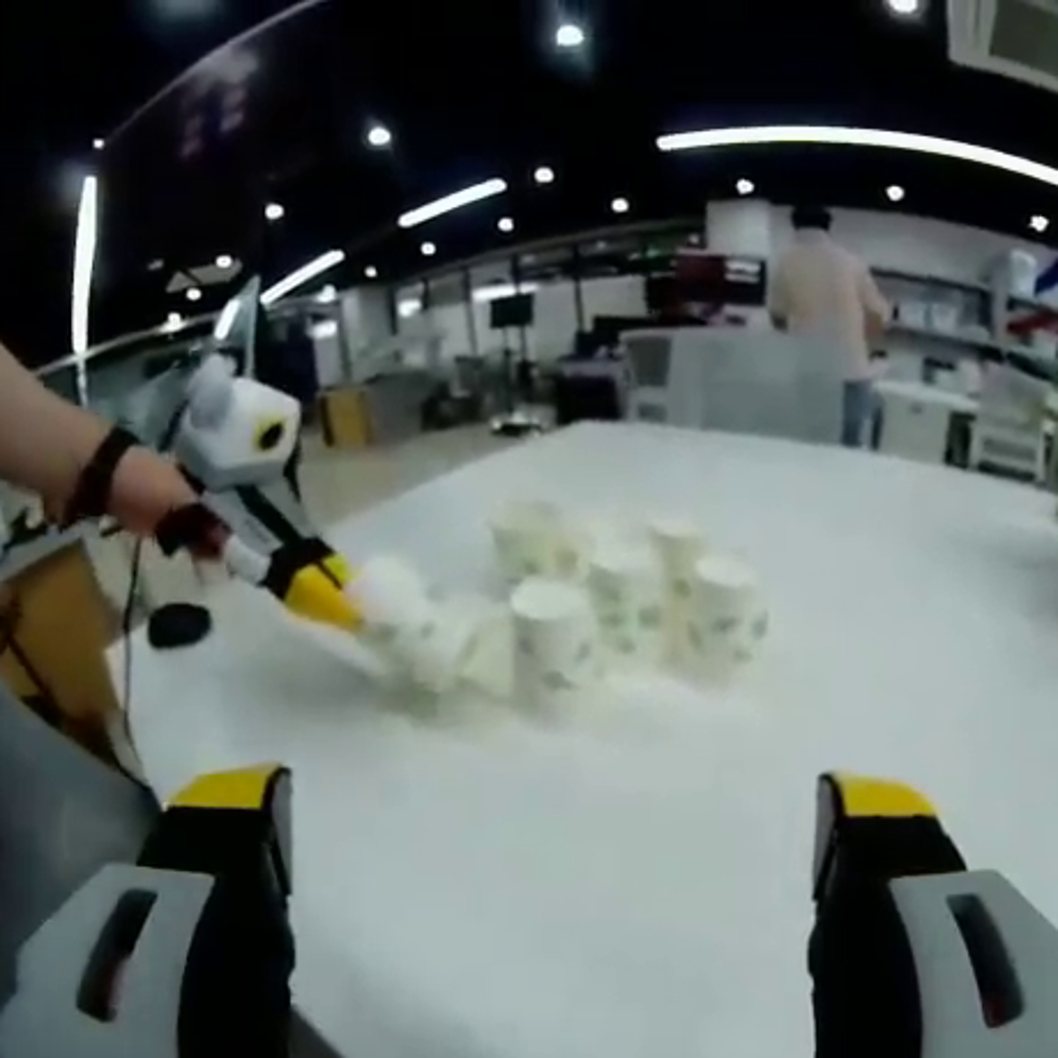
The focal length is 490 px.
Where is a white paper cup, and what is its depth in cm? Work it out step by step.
Location: (556, 655)
Edges: (551, 583), (559, 714)
Size in pixels = sqrt((559 - 551)^2 + (714 - 583)^2) = 131 px
Real size: about 8.6 cm
Depth = focal length * real size / size in pixels = 490 * 8.6 / 131 = 32.2 cm
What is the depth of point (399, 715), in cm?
33.1
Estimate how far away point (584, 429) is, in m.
1.210
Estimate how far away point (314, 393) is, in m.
4.984
